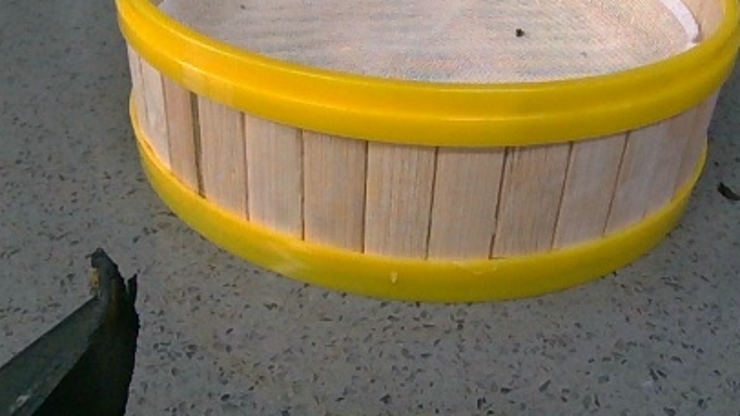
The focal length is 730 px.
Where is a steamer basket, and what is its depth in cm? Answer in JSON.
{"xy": [350, 183], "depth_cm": 19.2}
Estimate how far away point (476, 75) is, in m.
0.272
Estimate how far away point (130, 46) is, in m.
0.224
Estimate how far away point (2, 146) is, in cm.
26.7
